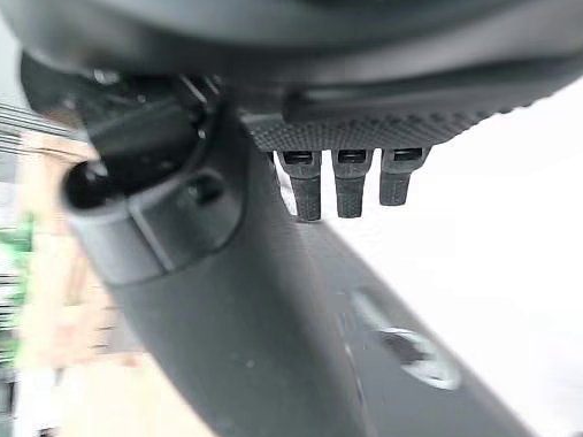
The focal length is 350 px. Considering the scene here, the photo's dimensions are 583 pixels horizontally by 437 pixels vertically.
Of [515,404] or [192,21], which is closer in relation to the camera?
[192,21]

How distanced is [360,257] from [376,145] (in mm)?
700

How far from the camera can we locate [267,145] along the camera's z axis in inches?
3.27

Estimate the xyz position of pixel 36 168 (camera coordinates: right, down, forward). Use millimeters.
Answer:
(-570, -109, 818)

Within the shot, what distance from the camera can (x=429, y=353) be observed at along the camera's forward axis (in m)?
0.615

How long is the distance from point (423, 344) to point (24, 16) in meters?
0.700

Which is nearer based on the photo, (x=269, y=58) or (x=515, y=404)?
(x=269, y=58)

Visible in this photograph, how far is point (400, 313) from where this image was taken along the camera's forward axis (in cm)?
67.7

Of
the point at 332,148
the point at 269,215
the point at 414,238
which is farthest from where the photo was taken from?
the point at 414,238

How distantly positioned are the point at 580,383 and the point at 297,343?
0.609 metres

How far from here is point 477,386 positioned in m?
0.553

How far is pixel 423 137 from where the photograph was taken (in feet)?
0.264

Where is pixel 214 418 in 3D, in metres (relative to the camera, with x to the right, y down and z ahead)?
(-0.015, 0.038, 0.064)

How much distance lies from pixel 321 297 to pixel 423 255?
633 mm

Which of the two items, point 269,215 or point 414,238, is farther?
point 414,238

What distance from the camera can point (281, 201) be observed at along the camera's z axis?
0.071 meters

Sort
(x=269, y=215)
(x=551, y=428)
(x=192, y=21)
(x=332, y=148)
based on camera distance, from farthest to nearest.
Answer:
1. (x=551, y=428)
2. (x=332, y=148)
3. (x=269, y=215)
4. (x=192, y=21)

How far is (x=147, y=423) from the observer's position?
40.1 cm

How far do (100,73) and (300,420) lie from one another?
0.069m

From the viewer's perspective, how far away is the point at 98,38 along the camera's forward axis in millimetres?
46

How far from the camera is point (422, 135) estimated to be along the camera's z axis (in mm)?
79

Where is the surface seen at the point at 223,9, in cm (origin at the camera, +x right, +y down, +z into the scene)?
(-0.8, -2.4, 4.3)
